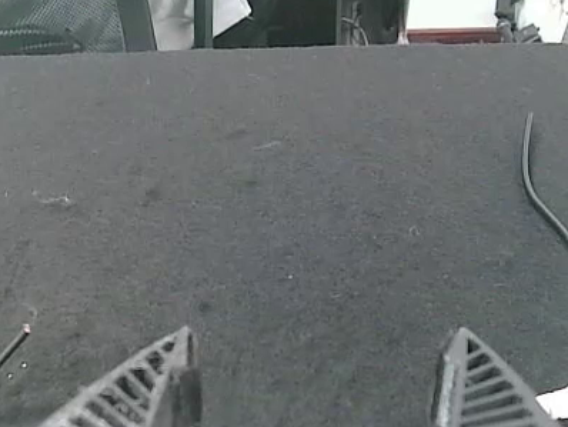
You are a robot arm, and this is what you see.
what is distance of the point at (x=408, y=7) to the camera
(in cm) 180.5 centimetres
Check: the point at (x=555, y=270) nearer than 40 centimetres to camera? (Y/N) Y
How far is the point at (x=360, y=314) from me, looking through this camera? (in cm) 26.5 centimetres
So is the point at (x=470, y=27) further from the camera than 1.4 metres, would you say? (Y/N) Y
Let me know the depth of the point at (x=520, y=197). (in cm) 30.4 centimetres
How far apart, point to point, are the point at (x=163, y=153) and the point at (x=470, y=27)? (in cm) 162.7 centimetres
